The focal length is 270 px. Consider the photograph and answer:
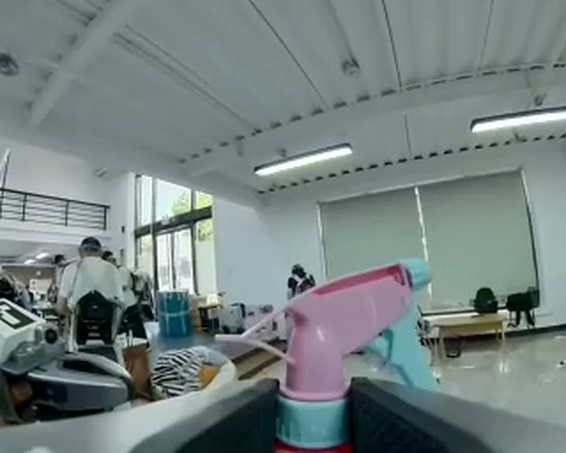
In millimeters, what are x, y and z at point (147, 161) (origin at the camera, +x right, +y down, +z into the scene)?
(-1734, -834, 3273)

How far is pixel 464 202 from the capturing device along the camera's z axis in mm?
3912

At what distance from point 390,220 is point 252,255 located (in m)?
2.85

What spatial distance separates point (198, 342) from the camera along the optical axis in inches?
176.60

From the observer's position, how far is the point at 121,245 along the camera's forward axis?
810.5 centimetres

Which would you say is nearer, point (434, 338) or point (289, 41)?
point (289, 41)

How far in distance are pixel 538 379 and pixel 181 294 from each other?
5.90m

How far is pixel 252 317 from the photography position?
467.3 centimetres

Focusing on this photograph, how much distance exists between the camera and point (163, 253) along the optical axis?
736.2 centimetres

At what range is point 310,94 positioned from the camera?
2498 mm

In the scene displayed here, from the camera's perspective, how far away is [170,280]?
712.0 centimetres

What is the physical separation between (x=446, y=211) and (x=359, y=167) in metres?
1.68

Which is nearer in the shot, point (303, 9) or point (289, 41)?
point (303, 9)

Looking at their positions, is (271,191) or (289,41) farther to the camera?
(271,191)

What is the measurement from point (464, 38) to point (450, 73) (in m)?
0.46

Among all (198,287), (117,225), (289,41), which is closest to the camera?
(289,41)

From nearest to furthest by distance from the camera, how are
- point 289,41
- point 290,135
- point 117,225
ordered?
1. point 289,41
2. point 290,135
3. point 117,225

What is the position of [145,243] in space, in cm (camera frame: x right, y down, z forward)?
(-416.8, 46.5, 778.7)

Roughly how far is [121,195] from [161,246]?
8.817 ft

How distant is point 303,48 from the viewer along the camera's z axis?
6.249ft

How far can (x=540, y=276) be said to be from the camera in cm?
307.1

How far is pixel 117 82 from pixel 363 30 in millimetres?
2012

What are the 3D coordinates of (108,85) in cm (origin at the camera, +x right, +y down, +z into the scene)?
(-151.6, -122.0, 201.7)
